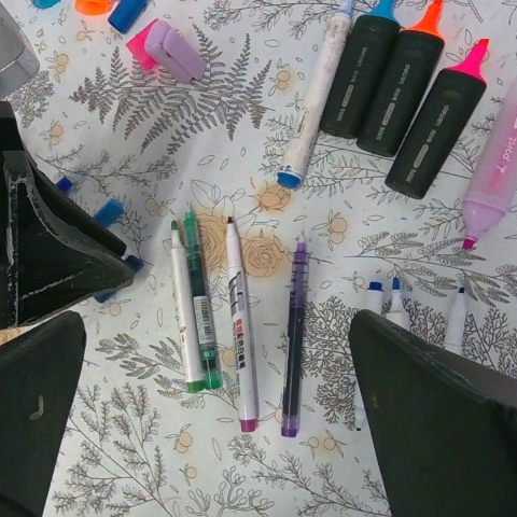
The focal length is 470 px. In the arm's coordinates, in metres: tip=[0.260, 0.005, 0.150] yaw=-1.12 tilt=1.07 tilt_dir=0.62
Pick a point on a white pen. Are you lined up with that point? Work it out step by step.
White pen: pixel (247, 404)
Where the gripper would land, going straight down: (286, 330)
Gap right in the picture: about -0.024 m
Gap up in the picture: about -0.044 m
Picture right, in the arm's axes = (cos(yaw), sin(yaw)) = (cos(-1.12), sin(-1.12)) = (0.436, -0.900)
Picture up, in the arm's axes = (-sin(yaw), cos(yaw)) = (0.900, 0.436)
Move = gap right * picture right + gap up * picture up = -0.024 * (0.436, -0.900) + (-0.044) * (0.900, 0.436) = (-0.050, 0.002) m
Target = tip + move = (0.260, 0.005) + (-0.050, 0.002) = (0.210, 0.007) m
Length of the move = sqrt((-0.050)^2 + 0.002^2) = 0.050 m
Lined up (within 0.02 m)? 0.050 >= 0.02, so no
